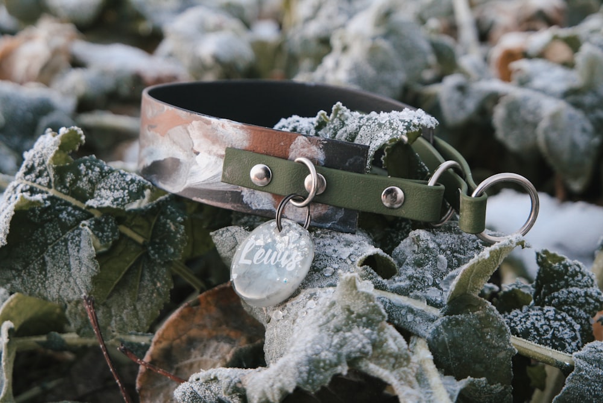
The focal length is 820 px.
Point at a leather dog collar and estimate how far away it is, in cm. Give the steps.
Location: (244, 138)
Endpoints: (142, 122), (485, 198)
Size in the image = √((485 − 142)² + (198 − 122)²) = 351 px
True size ≈ 13.7 cm
Depth = focal length × true size / size in the image = 820 × 13.7 / 351 = 32.0 cm
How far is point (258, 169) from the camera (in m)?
0.305
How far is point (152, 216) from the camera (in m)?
0.350
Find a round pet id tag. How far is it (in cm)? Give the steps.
Location: (271, 263)
Endpoints: (242, 297), (302, 227)
Size in the image = √((302 − 242)² + (297 − 227)²) = 92 px
True size ≈ 3.3 cm
Depth = focal length × true size / size in the image = 820 × 3.3 / 92 = 29.4 cm
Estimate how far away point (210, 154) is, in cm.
32.3
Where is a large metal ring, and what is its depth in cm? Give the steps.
Location: (526, 186)
Endpoints: (505, 173), (515, 233)
Size in the image = √((515 − 505)² + (233 − 173)²) = 61 px
True size ≈ 2.2 cm
Depth = focal length × true size / size in the image = 820 × 2.2 / 61 = 29.6 cm
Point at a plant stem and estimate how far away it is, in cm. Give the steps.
Location: (515, 341)
Endpoints: (375, 290), (573, 366)
Size in the image = √((573 − 375)² + (366 − 290)²) = 212 px
True size ≈ 7.6 cm
Depth = focal length × true size / size in the image = 820 × 7.6 / 212 = 29.4 cm
